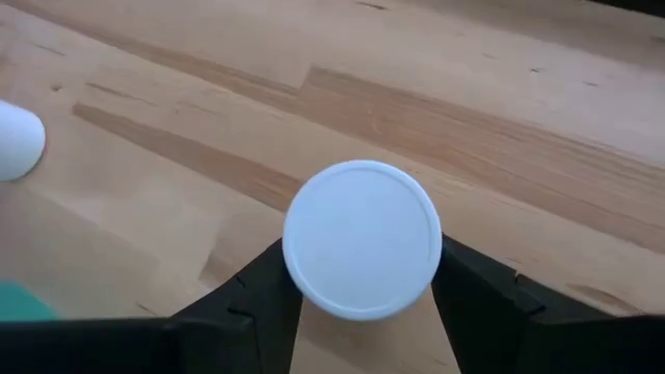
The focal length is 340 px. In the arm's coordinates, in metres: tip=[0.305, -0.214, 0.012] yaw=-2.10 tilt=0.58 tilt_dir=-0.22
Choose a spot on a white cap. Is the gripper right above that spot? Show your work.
White cap: pixel (361, 243)
Spot straight below the gripper: (371, 244)
Gap right in the image ≈ 0.001 m
Gap up in the image ≈ 0.000 m
Image right, in the arm's axes = (cos(yaw), sin(yaw)) = (cos(-2.10), sin(-2.10)) = (-0.505, -0.863)
Image up, in the arm's axes = (-sin(yaw), cos(yaw)) = (0.863, -0.505)
Move = gap right × image right + gap up × image up = 0.001 × (-0.505, -0.863) + 0.000 × (0.863, -0.505) = (-0.001, -0.001) m
New position = tip + move = (0.305, -0.214) + (-0.001, -0.001) = (0.304, -0.215) m
Distance to move = √((-0.001)² + (-0.001)²) = 0.001 m
Lined up (within 0.02 m)? 0.001 < 0.02, so yes
